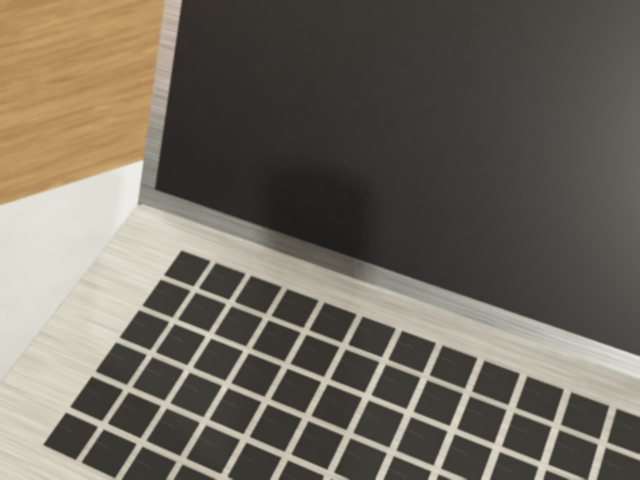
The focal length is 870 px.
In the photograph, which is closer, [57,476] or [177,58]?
[57,476]

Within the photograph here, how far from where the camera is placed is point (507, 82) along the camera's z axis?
358 millimetres

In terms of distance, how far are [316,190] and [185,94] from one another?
79 mm

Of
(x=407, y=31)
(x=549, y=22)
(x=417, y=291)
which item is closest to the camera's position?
(x=549, y=22)

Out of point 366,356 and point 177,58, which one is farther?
point 177,58

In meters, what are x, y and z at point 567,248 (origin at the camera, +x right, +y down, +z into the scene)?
(0.104, 0.004, 0.367)

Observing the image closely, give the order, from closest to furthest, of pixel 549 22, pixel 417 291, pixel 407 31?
1. pixel 549 22
2. pixel 407 31
3. pixel 417 291

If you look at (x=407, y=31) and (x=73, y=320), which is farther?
(x=73, y=320)

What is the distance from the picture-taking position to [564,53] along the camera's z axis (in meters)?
0.347

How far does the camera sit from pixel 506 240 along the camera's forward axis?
14.80 inches

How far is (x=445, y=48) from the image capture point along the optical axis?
1.195ft

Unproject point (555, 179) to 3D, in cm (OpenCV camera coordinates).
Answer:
(9.7, -2.5, 36.1)

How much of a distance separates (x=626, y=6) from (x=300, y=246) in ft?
0.578

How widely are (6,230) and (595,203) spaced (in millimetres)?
289

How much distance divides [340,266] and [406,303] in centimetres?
3.6

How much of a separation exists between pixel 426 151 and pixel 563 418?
0.412ft

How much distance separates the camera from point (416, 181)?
384mm

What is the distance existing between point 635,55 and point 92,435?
26.5 centimetres

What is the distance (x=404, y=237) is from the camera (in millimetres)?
393

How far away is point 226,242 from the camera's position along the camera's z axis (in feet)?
1.394

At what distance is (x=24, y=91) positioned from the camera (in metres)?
1.565

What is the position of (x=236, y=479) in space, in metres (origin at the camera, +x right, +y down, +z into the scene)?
(-0.033, 0.095, 0.347)

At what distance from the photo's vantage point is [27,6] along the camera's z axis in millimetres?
1726
